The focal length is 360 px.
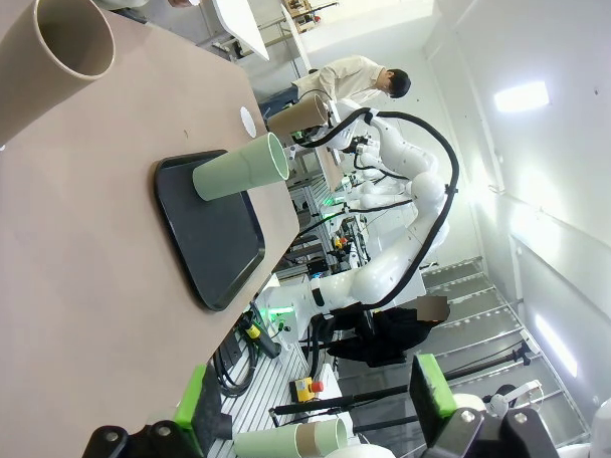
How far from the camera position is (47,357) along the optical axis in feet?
0.862

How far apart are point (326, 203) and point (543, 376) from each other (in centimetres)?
270.8

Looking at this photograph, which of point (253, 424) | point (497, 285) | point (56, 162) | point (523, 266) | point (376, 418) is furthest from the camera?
point (497, 285)

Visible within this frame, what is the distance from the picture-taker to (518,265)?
3912 mm

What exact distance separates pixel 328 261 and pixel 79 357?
230.9cm

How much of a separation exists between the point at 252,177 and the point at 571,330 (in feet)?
11.336

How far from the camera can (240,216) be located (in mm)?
789

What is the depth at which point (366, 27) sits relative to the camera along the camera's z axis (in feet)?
11.704

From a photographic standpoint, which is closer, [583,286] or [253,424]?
[253,424]

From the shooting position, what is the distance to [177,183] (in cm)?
57.7

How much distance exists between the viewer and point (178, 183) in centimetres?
58.1

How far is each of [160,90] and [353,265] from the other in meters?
2.139

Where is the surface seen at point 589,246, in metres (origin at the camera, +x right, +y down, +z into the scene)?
(2.113, 0.120, 2.117)

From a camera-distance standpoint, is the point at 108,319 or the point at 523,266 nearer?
the point at 108,319

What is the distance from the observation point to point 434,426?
86 mm

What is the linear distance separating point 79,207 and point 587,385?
143.48 inches

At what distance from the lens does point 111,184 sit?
420 millimetres

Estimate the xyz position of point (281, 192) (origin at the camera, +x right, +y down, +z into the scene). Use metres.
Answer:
(-0.075, -0.117, 1.158)

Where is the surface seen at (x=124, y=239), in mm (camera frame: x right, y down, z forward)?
(-228, 13, 420)

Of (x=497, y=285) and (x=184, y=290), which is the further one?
(x=497, y=285)

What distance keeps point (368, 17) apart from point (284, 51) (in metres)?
1.024

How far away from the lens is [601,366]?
6.811ft

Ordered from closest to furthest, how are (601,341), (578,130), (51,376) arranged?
(51,376), (578,130), (601,341)
